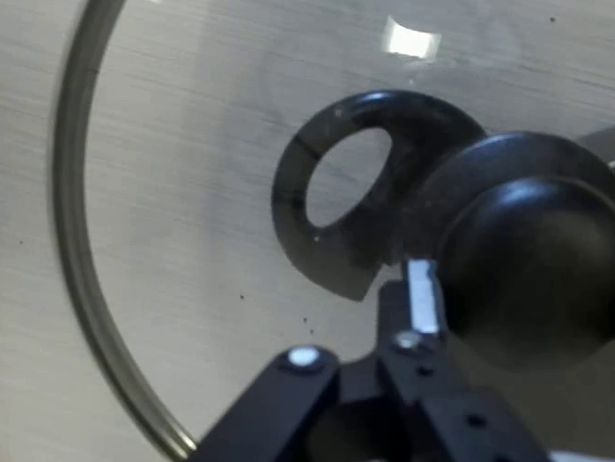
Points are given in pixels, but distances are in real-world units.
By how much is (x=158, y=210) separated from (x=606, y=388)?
0.253m

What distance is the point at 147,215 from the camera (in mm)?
381

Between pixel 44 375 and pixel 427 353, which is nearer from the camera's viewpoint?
pixel 427 353

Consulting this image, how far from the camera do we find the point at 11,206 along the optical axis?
1.310ft

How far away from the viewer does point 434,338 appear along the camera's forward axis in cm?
12.7

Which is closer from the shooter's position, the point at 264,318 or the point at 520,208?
the point at 520,208

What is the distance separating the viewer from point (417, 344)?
12.4cm

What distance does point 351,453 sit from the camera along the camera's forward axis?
11.8 centimetres

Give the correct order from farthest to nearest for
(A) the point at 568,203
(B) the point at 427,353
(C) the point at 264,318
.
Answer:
(C) the point at 264,318 → (A) the point at 568,203 → (B) the point at 427,353

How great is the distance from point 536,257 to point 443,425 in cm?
6.6

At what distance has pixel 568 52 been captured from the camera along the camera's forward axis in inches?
11.99

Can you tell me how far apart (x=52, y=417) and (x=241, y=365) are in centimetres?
12.7

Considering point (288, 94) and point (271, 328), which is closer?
point (288, 94)

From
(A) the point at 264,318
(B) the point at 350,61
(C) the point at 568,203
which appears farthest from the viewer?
(A) the point at 264,318

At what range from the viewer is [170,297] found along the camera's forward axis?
1.286 feet

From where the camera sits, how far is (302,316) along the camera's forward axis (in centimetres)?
37.2

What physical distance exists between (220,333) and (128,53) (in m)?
0.155

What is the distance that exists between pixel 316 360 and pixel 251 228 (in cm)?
25.1

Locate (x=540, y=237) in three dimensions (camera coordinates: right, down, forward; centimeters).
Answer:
(5.2, 0.1, 14.8)

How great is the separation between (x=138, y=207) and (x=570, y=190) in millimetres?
275

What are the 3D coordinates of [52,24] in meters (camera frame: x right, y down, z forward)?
(-0.127, -0.104, 0.365)

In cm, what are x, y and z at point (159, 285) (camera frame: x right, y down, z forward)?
(-8.0, 3.0, 39.1)

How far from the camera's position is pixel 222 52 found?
1.141ft
